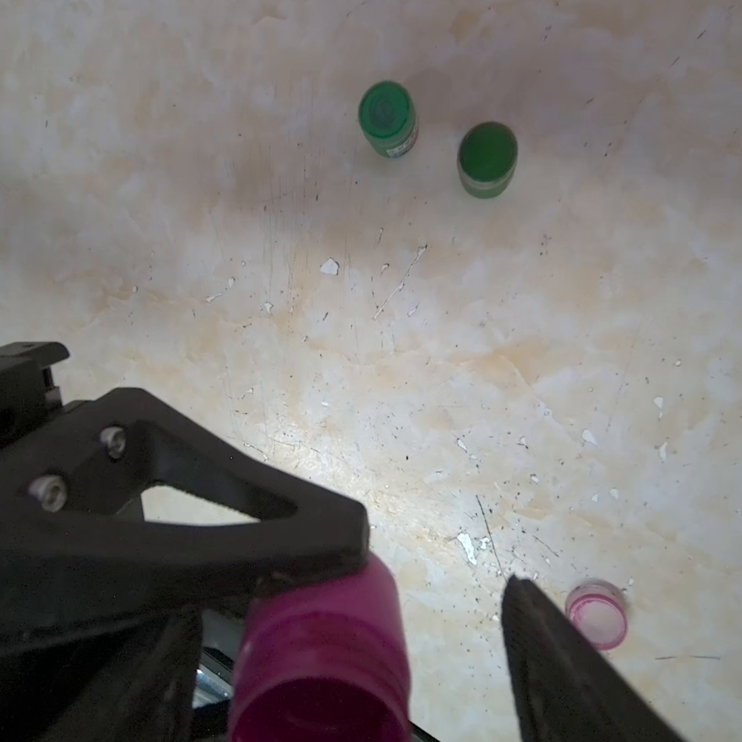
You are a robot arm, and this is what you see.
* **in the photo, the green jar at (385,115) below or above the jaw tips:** above
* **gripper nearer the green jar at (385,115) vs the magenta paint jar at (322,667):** the magenta paint jar
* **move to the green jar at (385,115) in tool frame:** 1.9 cm to the right; 8.4 cm up; 24.1 cm forward
